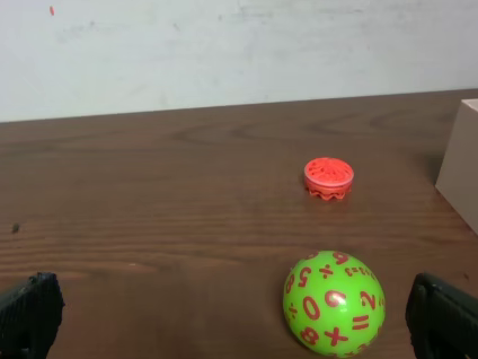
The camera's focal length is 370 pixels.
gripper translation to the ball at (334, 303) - right: 6.2 cm, down: 9.5 cm, forward: 8.5 cm
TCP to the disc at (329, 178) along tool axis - 26.7 cm
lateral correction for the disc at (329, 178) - right
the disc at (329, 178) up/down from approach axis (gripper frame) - down: 11.1 cm
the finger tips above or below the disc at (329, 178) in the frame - below
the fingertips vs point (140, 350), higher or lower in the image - higher
